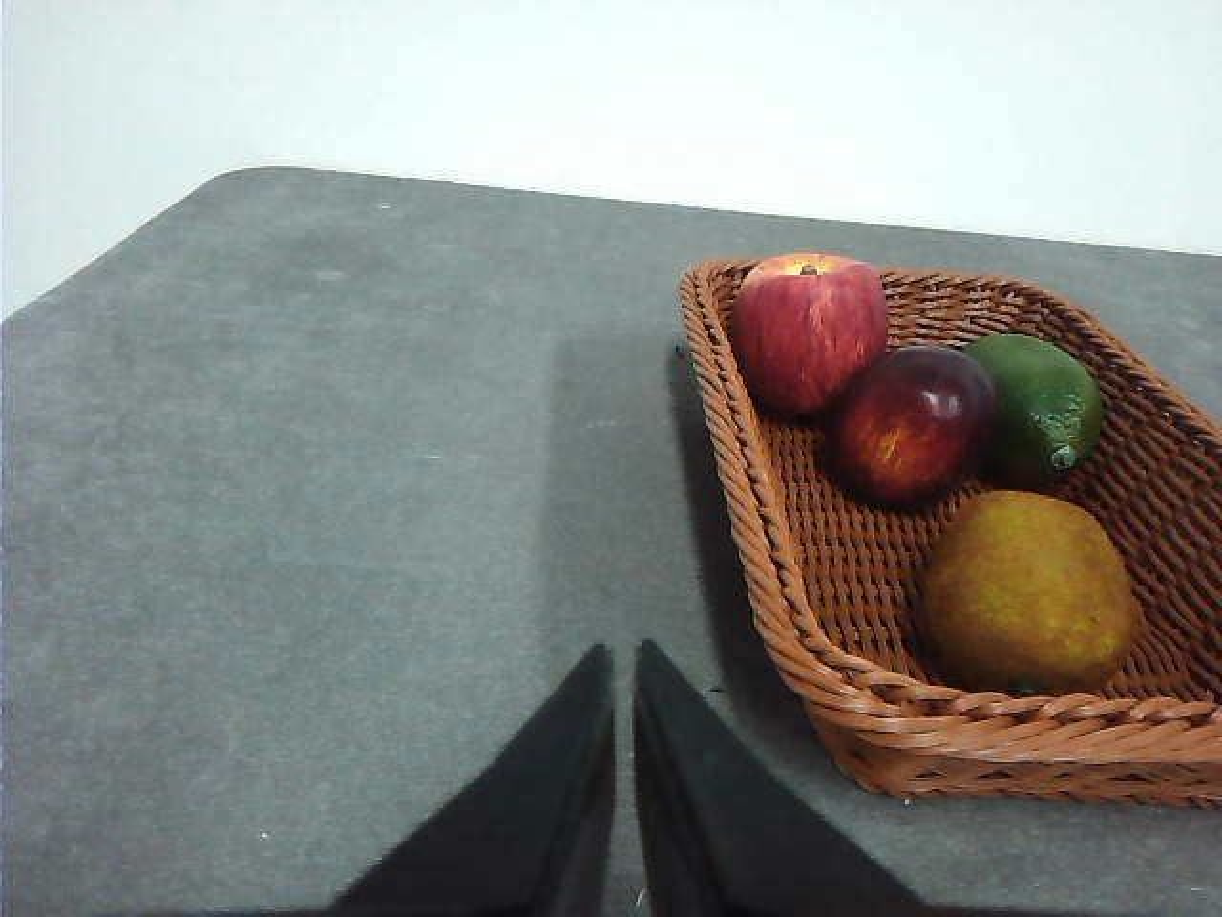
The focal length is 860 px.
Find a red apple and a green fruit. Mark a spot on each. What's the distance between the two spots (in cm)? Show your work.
Red apple: pixel (808, 323), depth ~ 36.5 cm
Green fruit: pixel (1051, 409), depth ~ 34.4 cm
Difference across the image ~ 9.8 cm
Depth difference = 36.5 - 34.4 = 2.1 cm
Distance = sqrt(difference across the image**2 + depth difference**2) = sqrt(9.8**2 + 2.1**2) = 10.0 cm
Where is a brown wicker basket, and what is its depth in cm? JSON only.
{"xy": [829, 562], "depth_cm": 32.0}
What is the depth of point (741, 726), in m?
0.263
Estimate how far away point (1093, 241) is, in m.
0.745
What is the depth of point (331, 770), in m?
0.237
